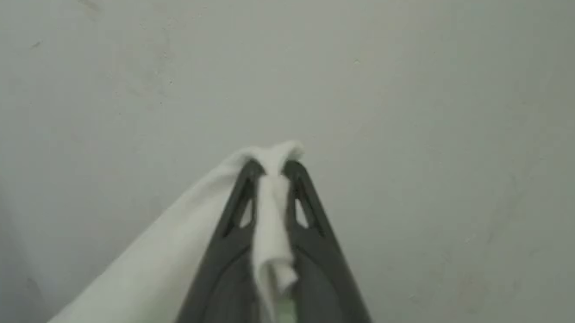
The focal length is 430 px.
In this photo, of pixel (15, 322) and the pale wall at (502, 25), the one closer to the camera is the pale wall at (502, 25).
By my estimate, pixel (541, 318) is 28.6 centimeters from the camera.
The distance between the camera and pixel (547, 114) comes out to 25.7 centimeters.
